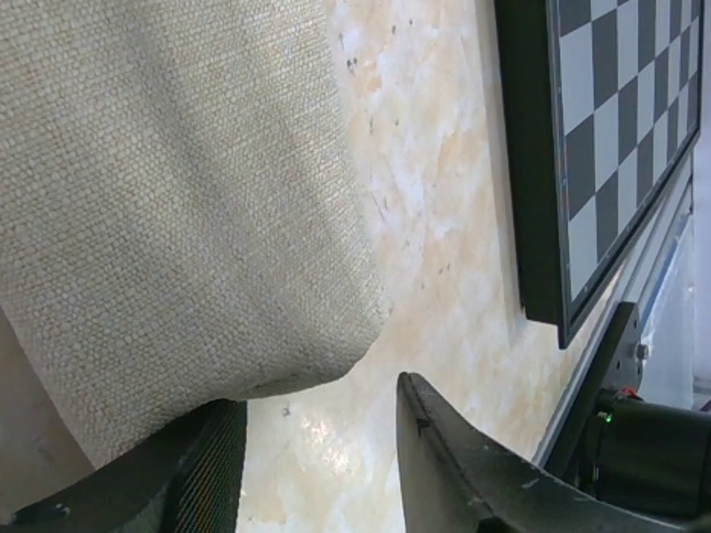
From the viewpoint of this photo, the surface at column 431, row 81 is 21.4 centimetres away.
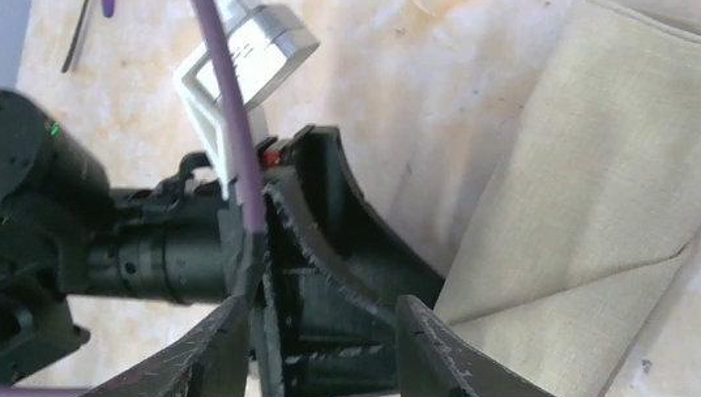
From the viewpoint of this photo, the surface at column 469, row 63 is 31.5 centimetres away.
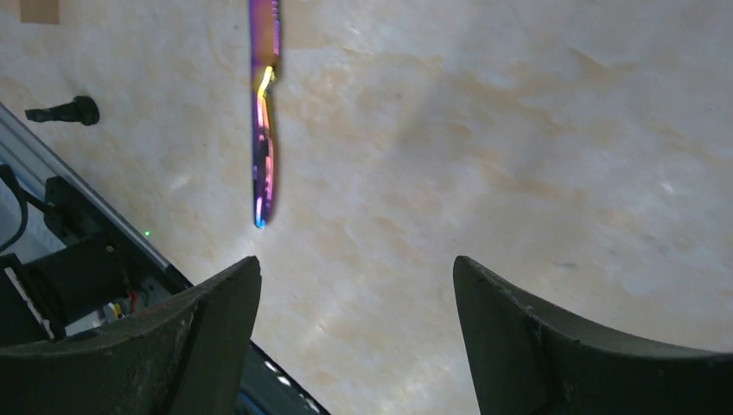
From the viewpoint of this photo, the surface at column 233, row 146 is 25.3 centimetres away.
